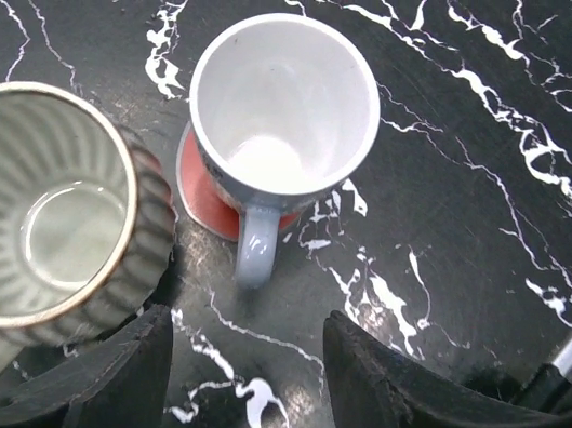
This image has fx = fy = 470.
* **jaw tips to the flat red coaster located at (200, 197) forward along the approach axis:** 11cm
* **the flat red coaster located at (200, 197) L/R of the gripper:** Left
